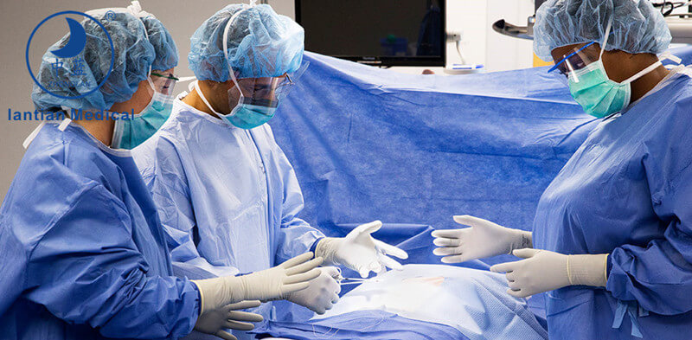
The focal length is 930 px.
Q: How long is the green face mask seen at (602,89) from one end to the other? Answer in meters. Roughly is fine.
A: 0.2m
Q: Judging from the image, how far is the hair net cap seen at (97,65) from the green face mask seen at (602,89)? Answer in meters. Roughly is fine.
A: 1.0m
